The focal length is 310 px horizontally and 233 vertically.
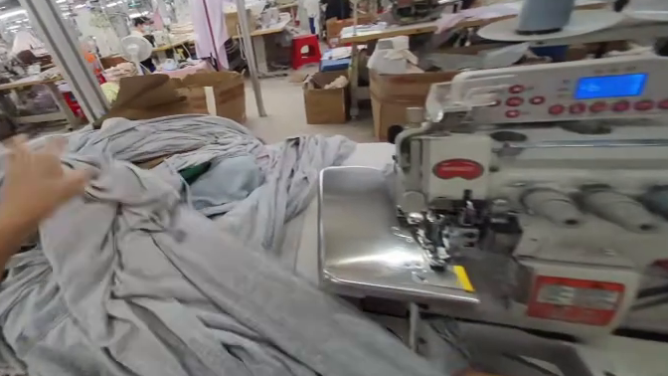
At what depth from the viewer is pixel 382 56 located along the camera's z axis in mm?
1694

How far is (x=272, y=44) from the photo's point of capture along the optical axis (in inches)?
135.22

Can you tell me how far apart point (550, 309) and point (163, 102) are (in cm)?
73.7

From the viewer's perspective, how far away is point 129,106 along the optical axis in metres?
0.61

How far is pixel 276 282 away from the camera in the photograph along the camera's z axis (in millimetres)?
407

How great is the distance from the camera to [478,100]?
0.29 metres

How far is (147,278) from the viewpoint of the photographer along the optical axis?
15.34 inches

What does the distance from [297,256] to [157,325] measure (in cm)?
21.4

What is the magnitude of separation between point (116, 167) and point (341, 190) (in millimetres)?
339

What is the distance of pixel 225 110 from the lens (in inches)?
80.52

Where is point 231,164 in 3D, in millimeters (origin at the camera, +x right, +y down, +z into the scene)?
(-183, -52, 589)

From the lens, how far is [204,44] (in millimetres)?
2783

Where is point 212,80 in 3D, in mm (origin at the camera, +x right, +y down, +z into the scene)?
(-721, -912, 1835)

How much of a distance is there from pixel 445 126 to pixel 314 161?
0.35m

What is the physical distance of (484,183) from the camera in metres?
0.34

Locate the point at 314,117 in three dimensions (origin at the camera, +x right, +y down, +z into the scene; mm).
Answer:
(-113, -660, 2353)
